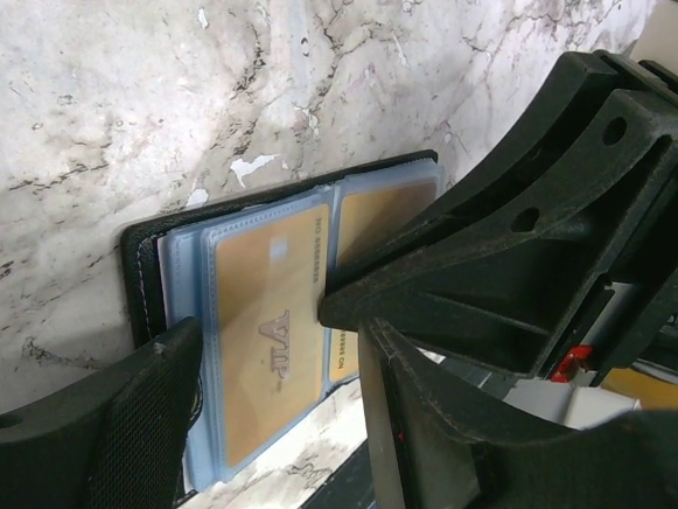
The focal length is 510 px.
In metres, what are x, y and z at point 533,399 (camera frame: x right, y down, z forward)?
(0.224, 0.168, 0.595)

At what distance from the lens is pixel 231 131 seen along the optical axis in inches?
5.89

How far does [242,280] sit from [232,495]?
0.10 metres

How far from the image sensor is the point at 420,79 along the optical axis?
22.3cm

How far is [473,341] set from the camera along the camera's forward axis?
0.19 m

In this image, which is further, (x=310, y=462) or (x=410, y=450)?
(x=310, y=462)

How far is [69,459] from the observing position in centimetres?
6.1

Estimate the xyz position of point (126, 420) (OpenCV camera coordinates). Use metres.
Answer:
(-0.036, 0.028, 0.082)

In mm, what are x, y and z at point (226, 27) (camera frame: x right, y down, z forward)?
(-31, -63, 139)

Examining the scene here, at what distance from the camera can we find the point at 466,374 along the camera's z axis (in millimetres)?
383

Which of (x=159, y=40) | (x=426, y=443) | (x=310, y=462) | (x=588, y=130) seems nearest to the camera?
(x=426, y=443)

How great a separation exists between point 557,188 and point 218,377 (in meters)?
0.12

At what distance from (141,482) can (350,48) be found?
0.15m

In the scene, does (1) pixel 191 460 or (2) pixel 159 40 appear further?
(1) pixel 191 460

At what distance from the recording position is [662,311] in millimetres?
159

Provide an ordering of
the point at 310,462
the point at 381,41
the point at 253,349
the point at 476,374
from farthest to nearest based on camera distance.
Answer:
the point at 476,374 → the point at 310,462 → the point at 381,41 → the point at 253,349

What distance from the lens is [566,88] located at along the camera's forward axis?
0.17 meters

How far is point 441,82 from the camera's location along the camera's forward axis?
0.24 metres

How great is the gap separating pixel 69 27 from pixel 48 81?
0.01m

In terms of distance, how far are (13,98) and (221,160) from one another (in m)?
0.06

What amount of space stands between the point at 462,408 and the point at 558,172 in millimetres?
98

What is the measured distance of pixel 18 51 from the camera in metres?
0.10

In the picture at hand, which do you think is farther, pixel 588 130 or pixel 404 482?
pixel 588 130
